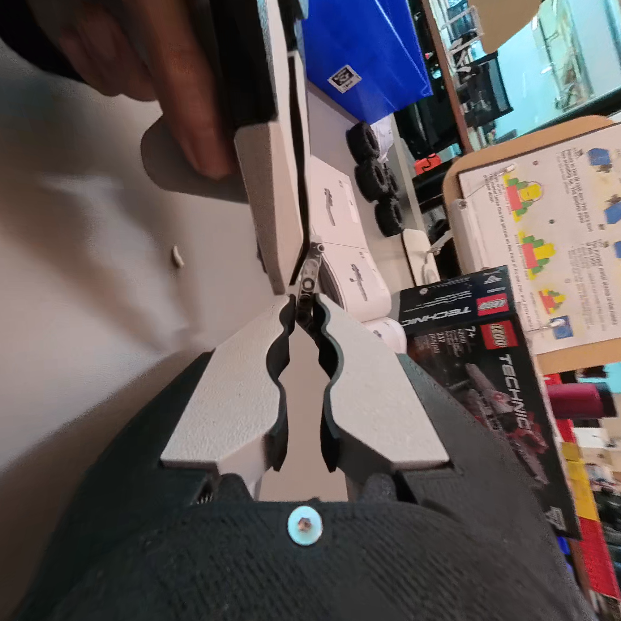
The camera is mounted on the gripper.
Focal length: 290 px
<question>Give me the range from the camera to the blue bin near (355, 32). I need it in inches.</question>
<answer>~12.6 in.</answer>
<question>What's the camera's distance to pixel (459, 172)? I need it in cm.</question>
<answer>~44.5 cm.</answer>
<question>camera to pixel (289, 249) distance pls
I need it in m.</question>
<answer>~0.121 m.</answer>
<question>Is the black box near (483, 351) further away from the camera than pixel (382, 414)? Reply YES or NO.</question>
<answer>YES.</answer>
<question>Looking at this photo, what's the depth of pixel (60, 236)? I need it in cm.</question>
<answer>~13.4 cm.</answer>
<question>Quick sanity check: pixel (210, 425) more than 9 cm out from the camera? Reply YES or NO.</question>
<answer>NO.</answer>
